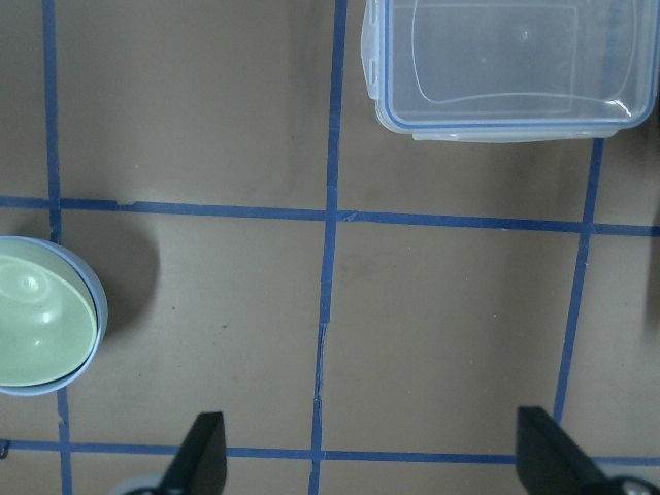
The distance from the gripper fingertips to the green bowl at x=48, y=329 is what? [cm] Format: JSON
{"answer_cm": 37.5}
